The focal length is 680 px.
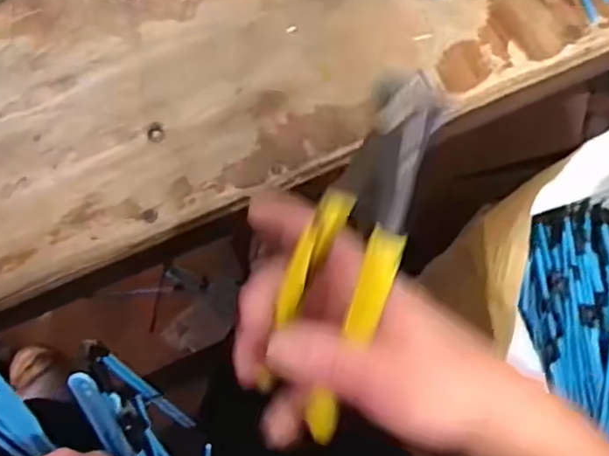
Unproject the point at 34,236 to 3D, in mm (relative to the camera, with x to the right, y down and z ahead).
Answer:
(-152, 5, 383)

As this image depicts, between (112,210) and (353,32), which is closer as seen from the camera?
(112,210)

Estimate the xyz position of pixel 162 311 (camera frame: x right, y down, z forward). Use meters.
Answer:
(-0.260, 0.152, 1.244)

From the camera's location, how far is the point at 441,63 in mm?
406

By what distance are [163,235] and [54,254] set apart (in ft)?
0.20

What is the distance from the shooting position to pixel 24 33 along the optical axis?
0.43 m

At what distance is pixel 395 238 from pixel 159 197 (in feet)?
0.54

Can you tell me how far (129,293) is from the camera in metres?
1.21

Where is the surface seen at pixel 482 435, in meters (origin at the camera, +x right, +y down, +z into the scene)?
(0.075, 0.088, 0.290)

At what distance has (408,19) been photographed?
1.379 ft

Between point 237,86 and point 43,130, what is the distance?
11.7 centimetres

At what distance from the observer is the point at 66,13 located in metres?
0.43

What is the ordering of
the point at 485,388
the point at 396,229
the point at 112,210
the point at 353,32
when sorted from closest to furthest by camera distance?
1. the point at 396,229
2. the point at 485,388
3. the point at 112,210
4. the point at 353,32

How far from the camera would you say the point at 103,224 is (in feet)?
1.25

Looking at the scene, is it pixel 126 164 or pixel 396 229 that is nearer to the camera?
pixel 396 229

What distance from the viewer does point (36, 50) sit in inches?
16.57

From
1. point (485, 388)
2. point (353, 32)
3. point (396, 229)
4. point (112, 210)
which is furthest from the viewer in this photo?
point (353, 32)

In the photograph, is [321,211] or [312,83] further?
[312,83]

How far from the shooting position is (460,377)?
296 millimetres

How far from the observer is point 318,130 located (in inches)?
15.71

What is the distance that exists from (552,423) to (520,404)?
0.02 metres

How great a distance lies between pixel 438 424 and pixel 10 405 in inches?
7.72

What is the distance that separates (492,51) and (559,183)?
19.0 centimetres
